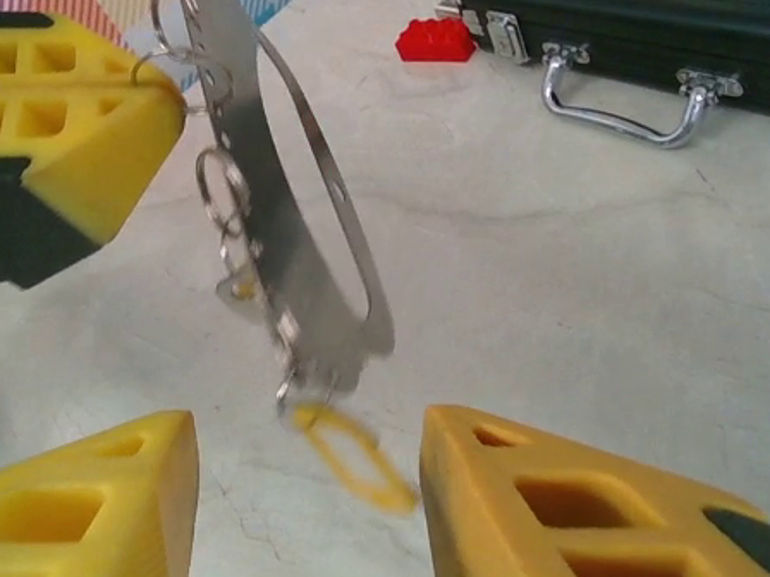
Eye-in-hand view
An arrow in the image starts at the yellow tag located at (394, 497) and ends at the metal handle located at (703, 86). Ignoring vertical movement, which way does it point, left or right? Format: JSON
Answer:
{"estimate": "right"}
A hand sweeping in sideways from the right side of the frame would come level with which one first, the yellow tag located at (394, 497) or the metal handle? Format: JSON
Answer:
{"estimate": "the metal handle"}
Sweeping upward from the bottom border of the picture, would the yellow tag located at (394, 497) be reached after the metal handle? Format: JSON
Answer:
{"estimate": "no"}
